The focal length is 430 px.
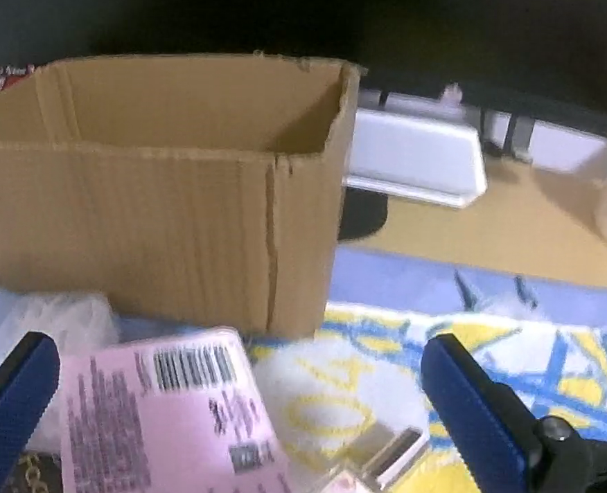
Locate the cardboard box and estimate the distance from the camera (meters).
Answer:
[145,196], 0.158 meters

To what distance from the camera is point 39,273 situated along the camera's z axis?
20.2 centimetres

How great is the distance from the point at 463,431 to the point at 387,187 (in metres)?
0.264

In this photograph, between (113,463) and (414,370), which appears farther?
(414,370)

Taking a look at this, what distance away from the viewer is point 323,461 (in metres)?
0.173

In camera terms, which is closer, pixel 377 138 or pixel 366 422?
pixel 366 422

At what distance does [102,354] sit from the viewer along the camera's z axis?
5.07 inches

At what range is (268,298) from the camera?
187 mm

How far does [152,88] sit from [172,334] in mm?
179

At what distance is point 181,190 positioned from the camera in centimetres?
15.4

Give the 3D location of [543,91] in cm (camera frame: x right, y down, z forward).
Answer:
(17.2, -10.2, 25.1)

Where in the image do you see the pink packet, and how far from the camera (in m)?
(194, 487), 0.100 m

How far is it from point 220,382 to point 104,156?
9.4cm

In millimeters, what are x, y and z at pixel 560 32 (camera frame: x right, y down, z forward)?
(176, -133, 220)

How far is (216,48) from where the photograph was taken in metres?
0.275

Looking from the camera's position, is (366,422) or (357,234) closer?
(366,422)

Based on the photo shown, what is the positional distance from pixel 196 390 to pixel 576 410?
0.202 m

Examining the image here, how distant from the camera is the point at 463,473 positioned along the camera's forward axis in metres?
0.167

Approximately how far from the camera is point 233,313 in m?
0.197
